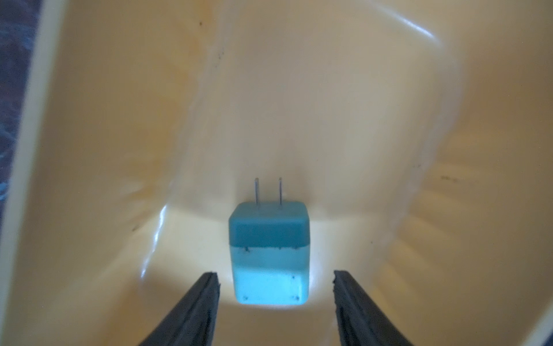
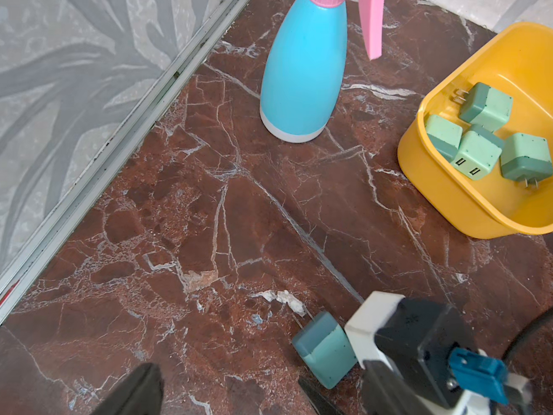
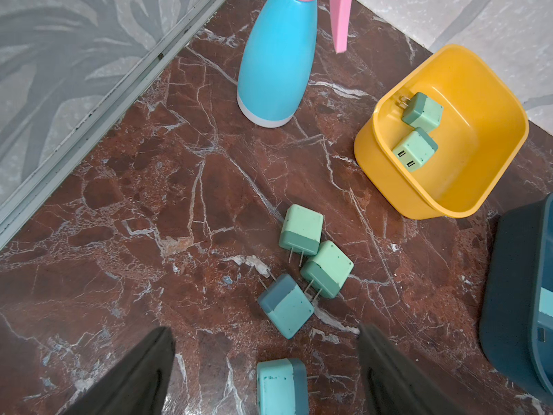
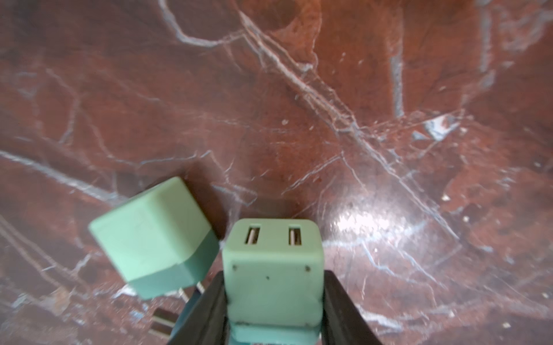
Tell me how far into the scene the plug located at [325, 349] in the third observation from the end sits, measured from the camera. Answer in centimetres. 24.1 cm.
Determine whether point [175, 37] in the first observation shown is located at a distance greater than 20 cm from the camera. No.
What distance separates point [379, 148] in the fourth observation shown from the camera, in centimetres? 8.7 cm.
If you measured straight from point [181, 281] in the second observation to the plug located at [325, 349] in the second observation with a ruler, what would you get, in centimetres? 14.4 cm.
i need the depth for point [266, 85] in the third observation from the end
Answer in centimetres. 29.4 cm.
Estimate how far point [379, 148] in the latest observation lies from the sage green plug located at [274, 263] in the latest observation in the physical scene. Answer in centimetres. 6.5 cm.
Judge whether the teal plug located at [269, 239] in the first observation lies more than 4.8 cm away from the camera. Yes.
